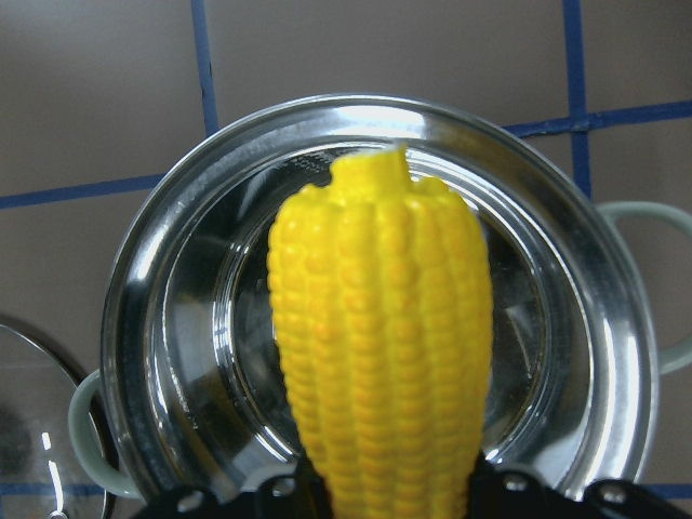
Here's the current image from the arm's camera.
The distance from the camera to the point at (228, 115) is 0.36 m.
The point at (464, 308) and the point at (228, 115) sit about 0.29 m from each other.
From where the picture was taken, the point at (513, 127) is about 0.32 m away.
